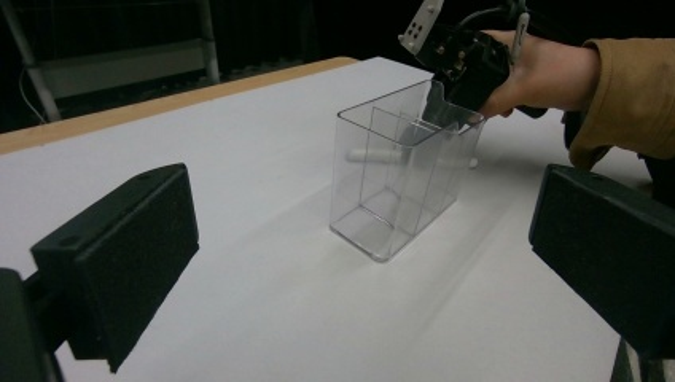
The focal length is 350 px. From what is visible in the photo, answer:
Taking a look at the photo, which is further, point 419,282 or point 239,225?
point 239,225

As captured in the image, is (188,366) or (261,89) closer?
(188,366)

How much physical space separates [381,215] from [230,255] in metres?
0.118

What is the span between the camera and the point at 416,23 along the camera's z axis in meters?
0.316

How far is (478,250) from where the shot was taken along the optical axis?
284 mm

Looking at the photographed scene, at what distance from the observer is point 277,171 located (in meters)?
0.362

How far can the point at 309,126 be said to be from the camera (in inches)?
17.90

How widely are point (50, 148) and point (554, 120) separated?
66.6cm

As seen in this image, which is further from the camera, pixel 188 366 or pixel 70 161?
pixel 70 161

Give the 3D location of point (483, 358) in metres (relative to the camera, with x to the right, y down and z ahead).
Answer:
(0.087, 0.101, 0.206)

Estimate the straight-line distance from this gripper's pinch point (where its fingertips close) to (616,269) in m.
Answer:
0.065

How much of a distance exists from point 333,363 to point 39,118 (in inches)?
73.72

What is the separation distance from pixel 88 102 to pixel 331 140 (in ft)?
6.663

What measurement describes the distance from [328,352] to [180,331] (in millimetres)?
91

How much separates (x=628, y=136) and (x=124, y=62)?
1.828 metres

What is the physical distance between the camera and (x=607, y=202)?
0.243 feet

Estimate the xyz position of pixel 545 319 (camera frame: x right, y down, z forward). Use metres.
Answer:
(0.140, 0.086, 0.232)

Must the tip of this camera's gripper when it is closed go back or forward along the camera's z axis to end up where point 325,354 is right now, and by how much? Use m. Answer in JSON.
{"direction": "forward", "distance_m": 0.092}

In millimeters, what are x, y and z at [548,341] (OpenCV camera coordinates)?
(134, 95, 218)

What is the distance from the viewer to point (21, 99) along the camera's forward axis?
4.729 feet

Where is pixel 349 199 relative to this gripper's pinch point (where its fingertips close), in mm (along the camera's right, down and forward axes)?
(-1, 4, 150)

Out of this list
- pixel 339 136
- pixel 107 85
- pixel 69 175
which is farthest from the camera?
pixel 107 85

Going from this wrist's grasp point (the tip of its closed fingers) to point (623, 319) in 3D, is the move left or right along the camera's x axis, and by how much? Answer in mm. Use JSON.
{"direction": "right", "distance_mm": 50}

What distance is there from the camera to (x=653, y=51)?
0.941ft

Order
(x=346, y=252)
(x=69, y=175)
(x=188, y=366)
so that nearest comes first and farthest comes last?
(x=188, y=366)
(x=346, y=252)
(x=69, y=175)

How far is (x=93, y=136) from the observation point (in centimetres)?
39.3

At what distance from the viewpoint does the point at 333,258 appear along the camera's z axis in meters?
0.267
